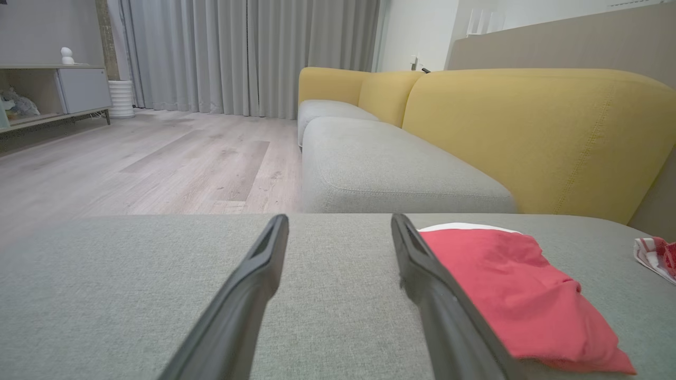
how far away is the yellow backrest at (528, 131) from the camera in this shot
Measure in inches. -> 28.5in
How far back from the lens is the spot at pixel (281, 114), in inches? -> 136.1in
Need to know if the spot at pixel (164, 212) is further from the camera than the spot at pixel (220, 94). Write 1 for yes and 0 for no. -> 0
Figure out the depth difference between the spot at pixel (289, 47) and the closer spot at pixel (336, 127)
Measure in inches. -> 77.8in
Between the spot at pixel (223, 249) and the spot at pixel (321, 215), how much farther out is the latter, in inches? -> 4.5in
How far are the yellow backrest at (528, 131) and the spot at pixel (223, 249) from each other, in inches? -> 33.1in
